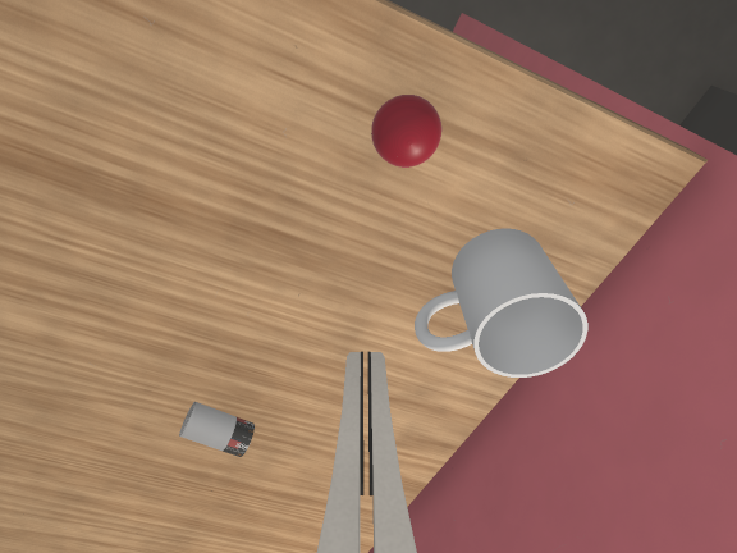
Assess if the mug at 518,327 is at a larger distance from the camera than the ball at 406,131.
yep
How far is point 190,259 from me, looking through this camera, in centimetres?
around 36.2 cm
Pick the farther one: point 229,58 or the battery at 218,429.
the battery at 218,429
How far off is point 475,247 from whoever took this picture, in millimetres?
around 350 mm
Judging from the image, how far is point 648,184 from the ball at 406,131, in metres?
around 0.189 m
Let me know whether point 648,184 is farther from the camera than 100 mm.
yep
